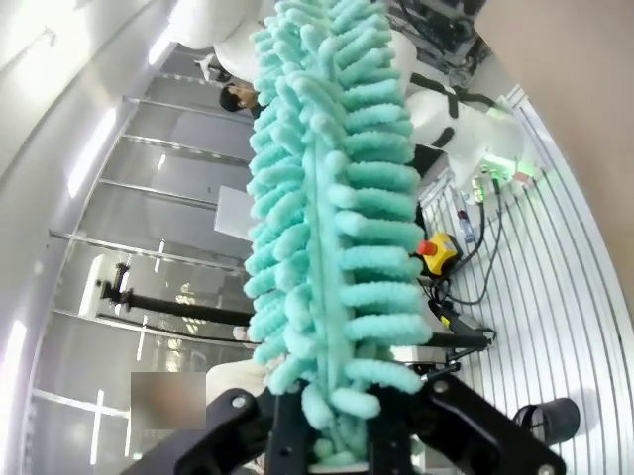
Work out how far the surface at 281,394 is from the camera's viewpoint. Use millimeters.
Roughly 95 mm from the viewpoint.
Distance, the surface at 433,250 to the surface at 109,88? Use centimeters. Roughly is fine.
approx 320 cm
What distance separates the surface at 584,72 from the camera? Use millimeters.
It's about 363 mm away.
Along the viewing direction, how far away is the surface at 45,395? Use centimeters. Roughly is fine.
Looks like 180 cm.
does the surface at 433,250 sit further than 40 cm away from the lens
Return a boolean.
true
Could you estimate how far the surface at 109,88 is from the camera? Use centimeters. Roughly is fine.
Maybe 265 cm.
